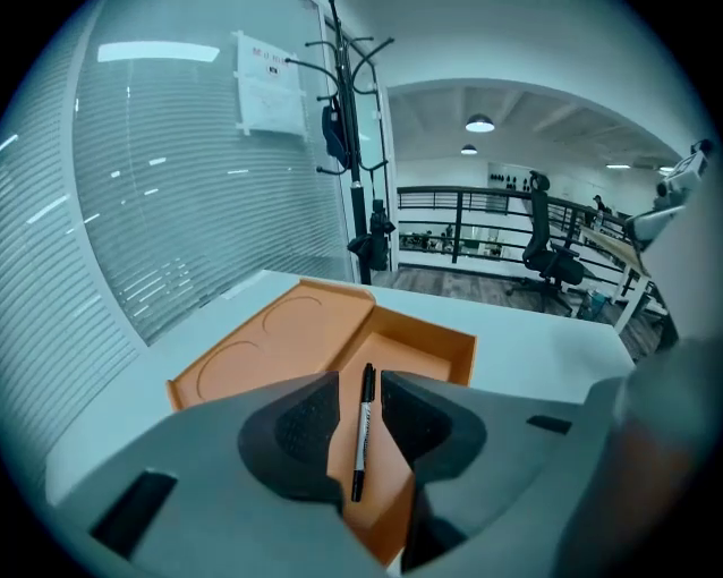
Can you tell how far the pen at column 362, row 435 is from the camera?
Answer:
Approximately 0.137 metres.
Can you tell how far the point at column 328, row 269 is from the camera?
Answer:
Approximately 0.980 metres.
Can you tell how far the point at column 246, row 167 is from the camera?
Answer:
Approximately 0.452 metres.
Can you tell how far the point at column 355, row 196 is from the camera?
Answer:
Approximately 0.618 metres.
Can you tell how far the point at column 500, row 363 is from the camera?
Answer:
Approximately 0.184 metres.
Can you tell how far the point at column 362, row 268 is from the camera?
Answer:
Approximately 0.767 metres.
